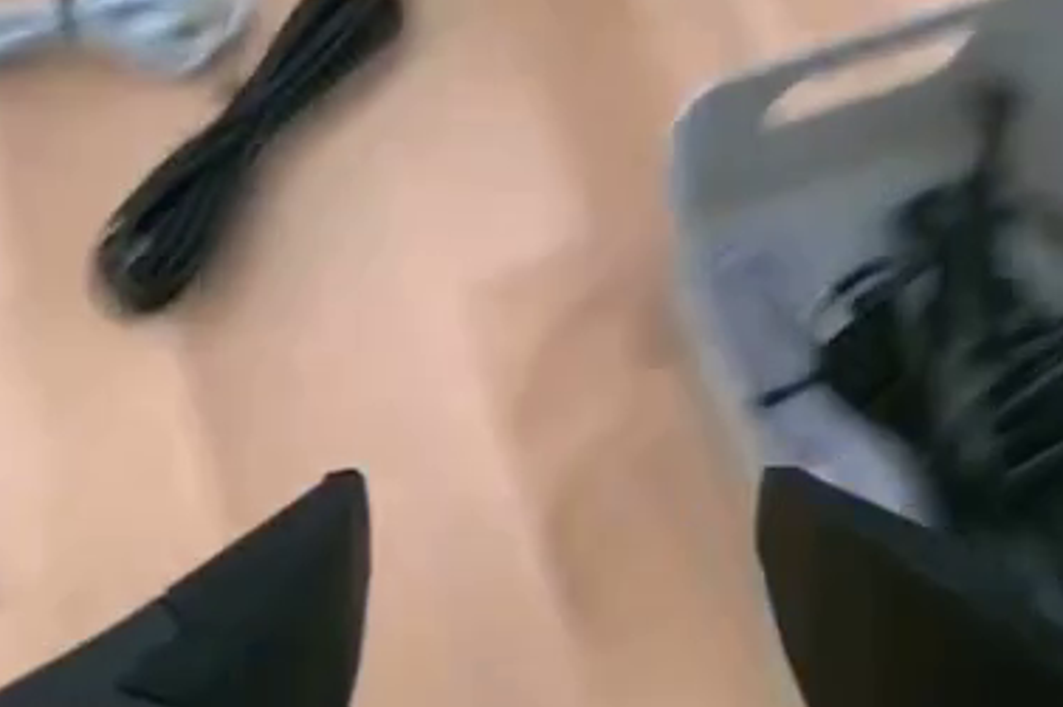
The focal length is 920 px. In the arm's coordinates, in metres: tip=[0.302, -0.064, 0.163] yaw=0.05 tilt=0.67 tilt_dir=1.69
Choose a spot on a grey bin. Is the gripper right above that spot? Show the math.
Grey bin: pixel (864, 60)
Going straight down, the gripper lands at: (557, 593)
Error right in the picture ~ 0.080 m
Error up in the picture ~ 0.130 m
Picture right, in the arm's axes = (cos(yaw), sin(yaw)) = (cos(0.05), sin(0.05)) = (0.999, 0.050)
Picture up, in the arm's axes = (-sin(yaw), cos(yaw)) = (-0.050, 0.999)
Move = error right * picture right + error up * picture up = 0.080 * (0.999, 0.050) + 0.130 * (-0.050, 0.999) = (0.073, 0.134) m
New position = tip + move = (0.302, -0.064) + (0.073, 0.134) = (0.375, 0.070) m
Distance to move = sqrt(0.073**2 + 0.134**2) = 0.153 m
Lined up (within 0.02 m)? 0.153 >= 0.02, so no
